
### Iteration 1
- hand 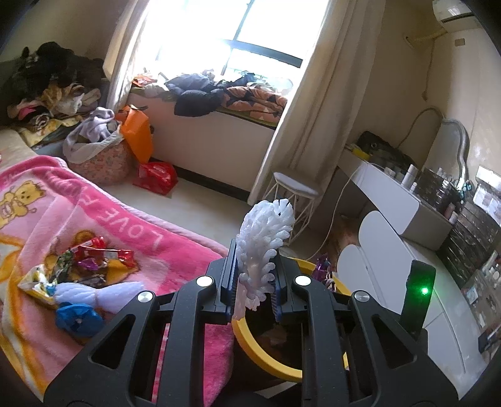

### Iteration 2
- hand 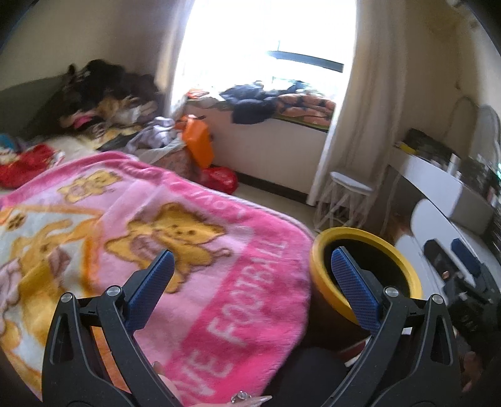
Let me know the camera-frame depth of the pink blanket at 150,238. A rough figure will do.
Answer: 0.31 meters
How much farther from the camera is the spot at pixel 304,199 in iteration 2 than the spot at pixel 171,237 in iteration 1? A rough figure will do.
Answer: 1.28 meters
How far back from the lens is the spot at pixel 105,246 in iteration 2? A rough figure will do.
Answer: 0.26 meters
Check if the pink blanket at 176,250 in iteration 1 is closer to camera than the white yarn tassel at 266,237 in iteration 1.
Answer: no
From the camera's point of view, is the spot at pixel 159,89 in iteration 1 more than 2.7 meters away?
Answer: no
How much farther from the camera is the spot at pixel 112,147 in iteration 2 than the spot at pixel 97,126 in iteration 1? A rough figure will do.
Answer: 0.30 meters
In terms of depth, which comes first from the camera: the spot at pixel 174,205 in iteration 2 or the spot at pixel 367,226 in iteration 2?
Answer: the spot at pixel 174,205 in iteration 2
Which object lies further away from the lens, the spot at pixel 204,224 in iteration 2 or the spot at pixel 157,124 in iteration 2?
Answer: the spot at pixel 157,124 in iteration 2
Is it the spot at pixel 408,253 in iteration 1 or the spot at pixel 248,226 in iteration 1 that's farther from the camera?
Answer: the spot at pixel 408,253 in iteration 1
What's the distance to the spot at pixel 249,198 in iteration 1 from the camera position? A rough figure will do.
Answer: 1.35 meters
